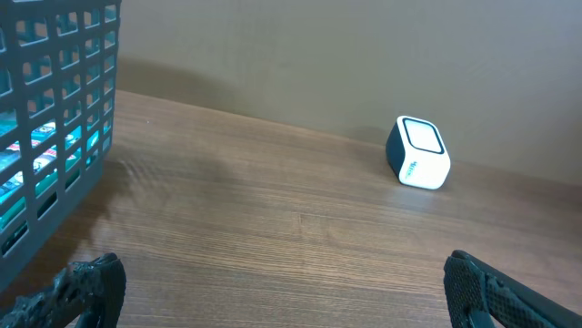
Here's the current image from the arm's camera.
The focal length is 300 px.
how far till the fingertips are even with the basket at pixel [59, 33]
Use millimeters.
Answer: 157 mm ahead.
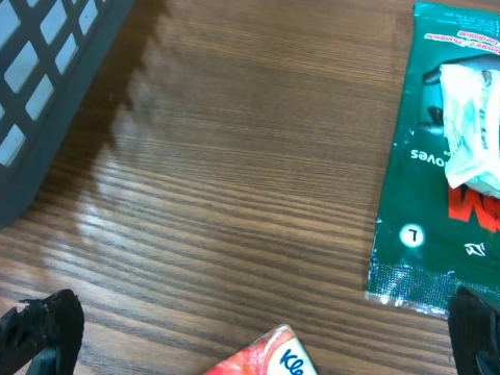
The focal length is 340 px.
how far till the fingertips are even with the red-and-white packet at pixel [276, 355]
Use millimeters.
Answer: 48 mm ahead.
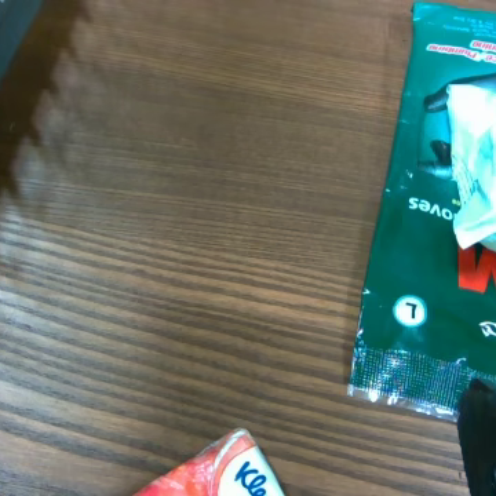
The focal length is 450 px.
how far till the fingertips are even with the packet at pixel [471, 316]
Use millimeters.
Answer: 109 mm ahead.
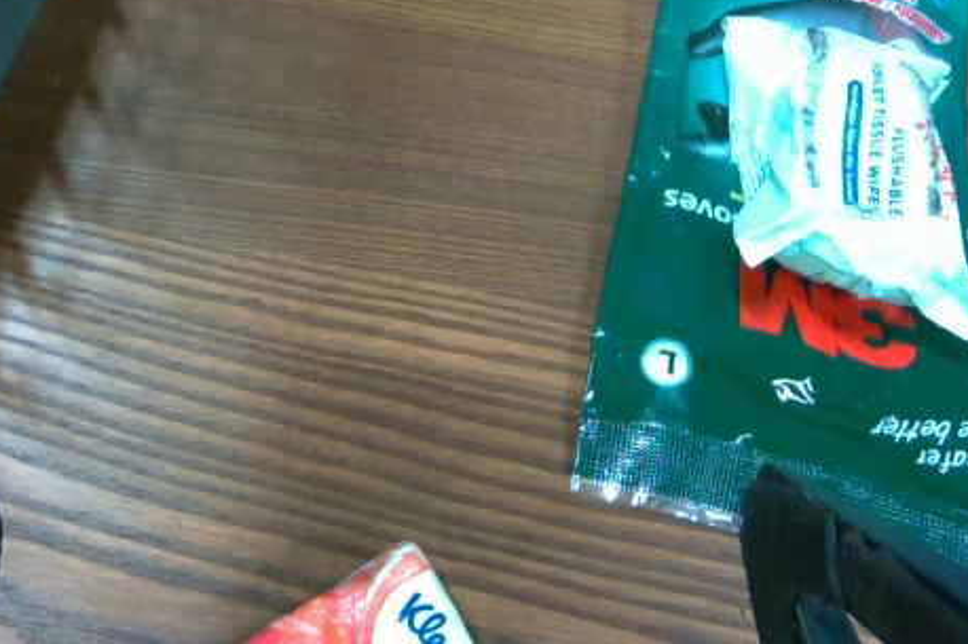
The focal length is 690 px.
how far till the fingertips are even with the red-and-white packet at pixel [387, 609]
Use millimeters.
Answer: 46 mm ahead.
